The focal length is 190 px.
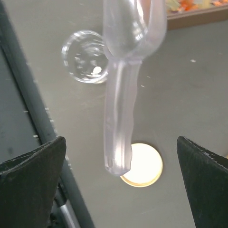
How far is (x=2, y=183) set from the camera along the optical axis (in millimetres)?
75

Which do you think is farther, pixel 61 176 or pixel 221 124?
pixel 61 176

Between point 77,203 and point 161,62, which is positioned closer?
point 161,62

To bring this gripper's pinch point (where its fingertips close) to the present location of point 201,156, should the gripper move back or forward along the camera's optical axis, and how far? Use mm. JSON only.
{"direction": "back", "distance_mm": 48}

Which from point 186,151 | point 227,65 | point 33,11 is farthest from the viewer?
point 33,11

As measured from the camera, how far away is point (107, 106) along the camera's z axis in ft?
0.56

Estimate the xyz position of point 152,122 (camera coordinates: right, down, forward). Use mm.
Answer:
(75, 17, 358)

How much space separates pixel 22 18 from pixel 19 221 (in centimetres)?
39.7

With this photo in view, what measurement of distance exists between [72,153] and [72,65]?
174 millimetres

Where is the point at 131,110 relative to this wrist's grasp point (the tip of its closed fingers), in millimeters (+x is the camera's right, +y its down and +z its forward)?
(11, -25, 22)

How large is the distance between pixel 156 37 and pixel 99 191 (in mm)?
321

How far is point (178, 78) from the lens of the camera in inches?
13.75

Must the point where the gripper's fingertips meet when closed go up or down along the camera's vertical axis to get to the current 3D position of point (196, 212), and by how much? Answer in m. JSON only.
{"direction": "down", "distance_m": 0.037}

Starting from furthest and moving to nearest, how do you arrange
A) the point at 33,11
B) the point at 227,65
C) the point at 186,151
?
1. the point at 33,11
2. the point at 227,65
3. the point at 186,151

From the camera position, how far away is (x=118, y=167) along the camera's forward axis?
0.18 meters

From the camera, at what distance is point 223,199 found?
0.08 m

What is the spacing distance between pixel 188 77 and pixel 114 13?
227mm

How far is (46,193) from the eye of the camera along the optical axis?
0.12 m

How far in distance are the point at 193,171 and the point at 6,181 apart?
9.9 centimetres

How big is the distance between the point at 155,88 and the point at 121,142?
0.693 feet

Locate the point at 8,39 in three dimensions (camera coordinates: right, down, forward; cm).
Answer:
(-21.1, -14.8, 38.3)

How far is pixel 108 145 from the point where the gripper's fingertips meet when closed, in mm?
33

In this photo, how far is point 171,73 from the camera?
350 millimetres

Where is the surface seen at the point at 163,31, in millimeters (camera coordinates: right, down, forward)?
(41, -69, 152)

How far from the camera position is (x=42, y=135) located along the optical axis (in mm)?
390

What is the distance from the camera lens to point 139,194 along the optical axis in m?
0.37
